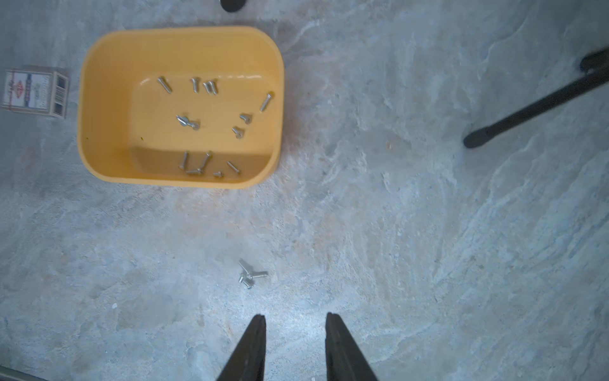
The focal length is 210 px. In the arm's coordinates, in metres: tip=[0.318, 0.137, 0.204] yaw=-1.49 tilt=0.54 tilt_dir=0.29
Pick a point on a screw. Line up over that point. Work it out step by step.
Screw: pixel (161, 80)
Going straight down, the gripper lands at: (314, 251)
Gap right in the picture ~ -0.222 m
Gap up in the picture ~ 0.225 m
Picture right, in the arm's axes = (cos(yaw), sin(yaw)) = (cos(-1.49), sin(-1.49)) = (0.081, -0.997)
Picture up, in the arm's axes = (-sin(yaw), cos(yaw)) = (0.997, 0.081)
Move = gap right * picture right + gap up * picture up = -0.222 * (0.081, -0.997) + 0.225 * (0.997, 0.081) = (0.206, 0.240) m
Target = tip + move = (0.318, 0.137) + (0.206, 0.240) = (0.524, 0.377) m
Distance to move = sqrt(0.206**2 + 0.240**2) = 0.316 m
Lined up before the move (within 0.02 m)? 0.316 >= 0.02, so no
